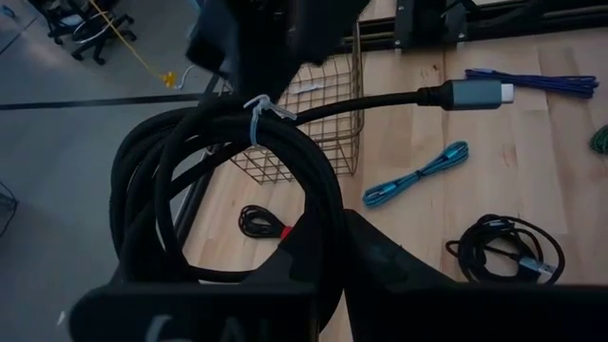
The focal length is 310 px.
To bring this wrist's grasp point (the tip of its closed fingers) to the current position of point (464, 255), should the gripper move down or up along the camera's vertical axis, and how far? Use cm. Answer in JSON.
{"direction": "down", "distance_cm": 7.7}

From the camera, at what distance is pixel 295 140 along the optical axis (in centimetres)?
9.8

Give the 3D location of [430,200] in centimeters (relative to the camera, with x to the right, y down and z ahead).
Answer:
(17.3, 3.7, 42.4)

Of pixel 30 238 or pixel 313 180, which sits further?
pixel 30 238

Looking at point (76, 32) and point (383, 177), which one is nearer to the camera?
point (383, 177)

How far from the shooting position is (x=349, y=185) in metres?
0.473

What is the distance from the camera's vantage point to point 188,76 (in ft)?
7.982

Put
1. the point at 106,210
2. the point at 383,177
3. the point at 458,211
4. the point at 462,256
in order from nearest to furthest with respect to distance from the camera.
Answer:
the point at 462,256 < the point at 458,211 < the point at 383,177 < the point at 106,210

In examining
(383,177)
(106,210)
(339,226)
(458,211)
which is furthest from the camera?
(106,210)

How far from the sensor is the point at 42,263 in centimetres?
182.6

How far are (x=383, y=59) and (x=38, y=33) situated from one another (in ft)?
16.330

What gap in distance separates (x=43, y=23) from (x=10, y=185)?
9.120ft

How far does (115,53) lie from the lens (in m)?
3.053

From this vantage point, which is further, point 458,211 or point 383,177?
point 383,177

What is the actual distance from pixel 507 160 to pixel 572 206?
0.297ft

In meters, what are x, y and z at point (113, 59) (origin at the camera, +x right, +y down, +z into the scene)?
(-1.890, -1.126, 2.990)

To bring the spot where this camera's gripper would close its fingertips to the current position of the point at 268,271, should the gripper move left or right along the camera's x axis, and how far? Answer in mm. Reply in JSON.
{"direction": "left", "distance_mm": 18}

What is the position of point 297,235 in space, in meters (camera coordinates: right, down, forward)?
(-0.002, 0.016, 0.083)

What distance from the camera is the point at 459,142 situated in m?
0.438

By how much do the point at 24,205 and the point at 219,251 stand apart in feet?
8.308

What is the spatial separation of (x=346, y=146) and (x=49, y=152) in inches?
112.80

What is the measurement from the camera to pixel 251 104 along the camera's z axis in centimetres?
10.2

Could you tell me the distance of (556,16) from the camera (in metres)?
0.508

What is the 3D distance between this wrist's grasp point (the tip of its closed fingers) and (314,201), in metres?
0.016

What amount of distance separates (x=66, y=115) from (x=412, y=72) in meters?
3.143

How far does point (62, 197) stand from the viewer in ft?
6.892

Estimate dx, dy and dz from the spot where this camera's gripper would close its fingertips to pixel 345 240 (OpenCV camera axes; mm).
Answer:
(1, 0, -20)
